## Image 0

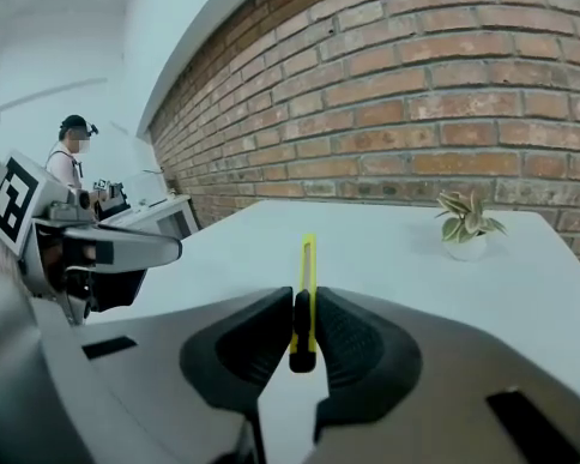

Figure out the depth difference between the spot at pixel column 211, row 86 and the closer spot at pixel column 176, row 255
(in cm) 41.3 cm
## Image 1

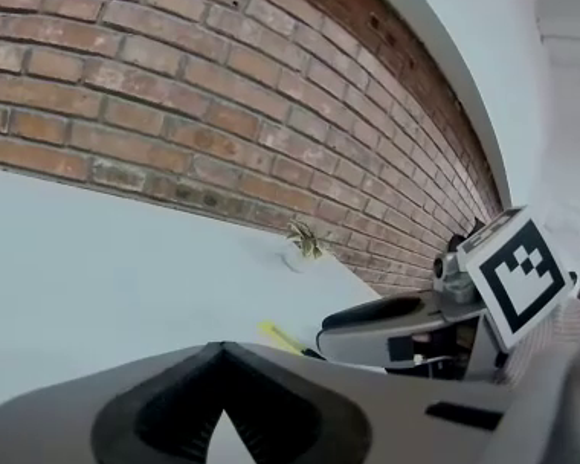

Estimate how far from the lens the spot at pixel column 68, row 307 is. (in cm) 12.1 cm
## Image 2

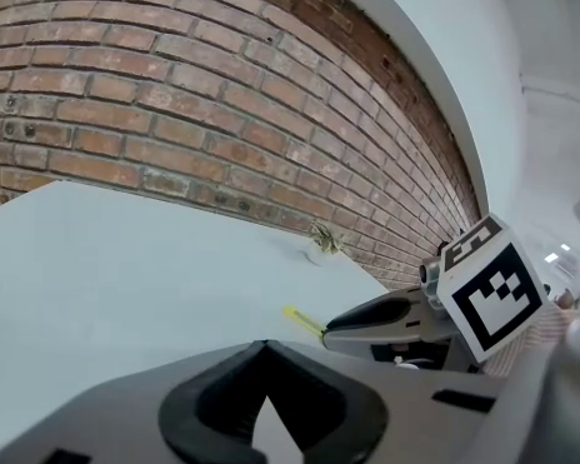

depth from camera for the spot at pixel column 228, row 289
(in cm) 20.8 cm
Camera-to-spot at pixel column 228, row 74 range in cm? 32.4 cm
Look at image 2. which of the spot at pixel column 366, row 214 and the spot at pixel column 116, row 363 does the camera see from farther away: The spot at pixel column 366, row 214
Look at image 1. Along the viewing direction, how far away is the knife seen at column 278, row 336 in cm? 23.8 cm
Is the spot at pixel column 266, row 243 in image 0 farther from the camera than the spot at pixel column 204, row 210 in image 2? Nope
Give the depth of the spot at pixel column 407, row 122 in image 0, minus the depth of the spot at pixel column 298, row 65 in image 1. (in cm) -16.6 cm
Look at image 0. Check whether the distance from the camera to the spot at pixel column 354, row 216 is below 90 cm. Yep
